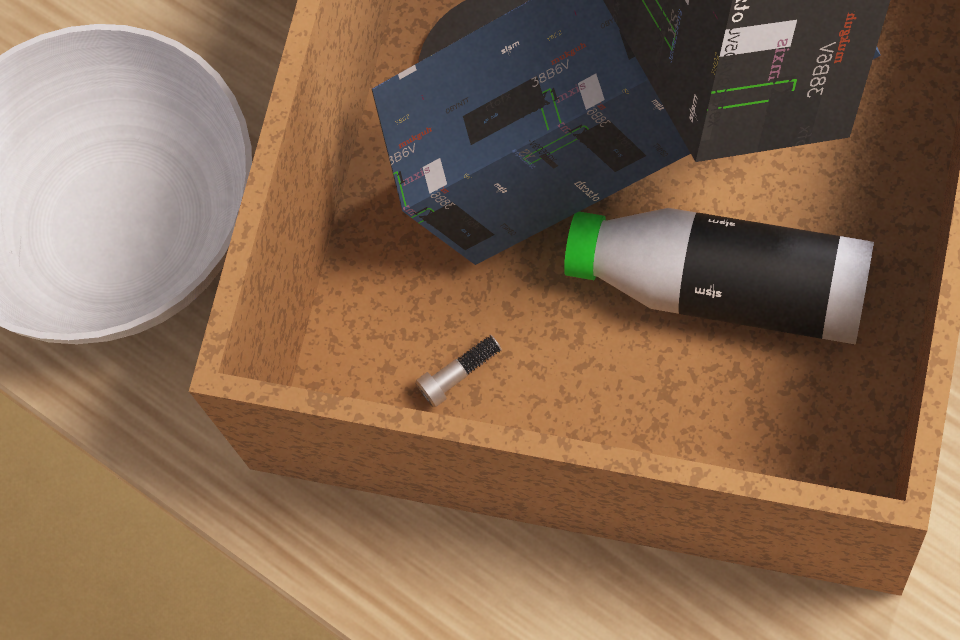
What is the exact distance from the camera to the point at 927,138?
982mm

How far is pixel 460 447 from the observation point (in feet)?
2.76

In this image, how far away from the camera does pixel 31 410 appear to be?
988 millimetres

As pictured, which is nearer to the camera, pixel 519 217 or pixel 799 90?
pixel 799 90

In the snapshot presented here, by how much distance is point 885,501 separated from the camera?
2.650 ft

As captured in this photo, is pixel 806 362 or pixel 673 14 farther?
pixel 806 362

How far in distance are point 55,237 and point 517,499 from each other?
10.75 inches

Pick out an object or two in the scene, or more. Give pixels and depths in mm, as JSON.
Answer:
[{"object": "bowl", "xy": [113, 181], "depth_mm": 1018}, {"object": "bottle", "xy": [727, 269], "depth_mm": 922}]

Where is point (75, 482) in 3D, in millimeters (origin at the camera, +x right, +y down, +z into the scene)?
(-367, 148, 1896)

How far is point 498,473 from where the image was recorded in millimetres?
868

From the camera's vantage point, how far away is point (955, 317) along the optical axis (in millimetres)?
829

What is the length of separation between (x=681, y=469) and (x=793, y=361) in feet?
0.50

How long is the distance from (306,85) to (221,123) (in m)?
0.09

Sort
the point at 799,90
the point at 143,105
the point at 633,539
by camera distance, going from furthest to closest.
the point at 143,105 > the point at 633,539 > the point at 799,90

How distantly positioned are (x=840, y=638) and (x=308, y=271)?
0.959ft

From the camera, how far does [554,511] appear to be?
91.0 cm

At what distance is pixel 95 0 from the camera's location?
1057 millimetres

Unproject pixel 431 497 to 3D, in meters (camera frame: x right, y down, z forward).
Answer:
(-0.022, 0.080, 0.937)
